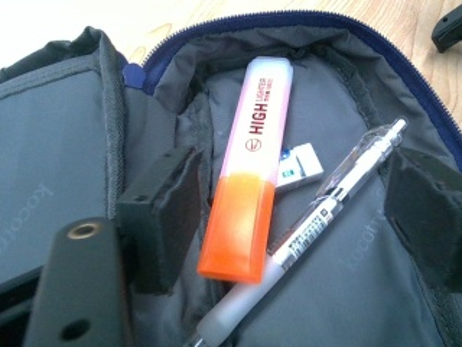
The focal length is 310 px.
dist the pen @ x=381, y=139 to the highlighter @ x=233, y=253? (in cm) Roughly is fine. Just about 9 centimeters.
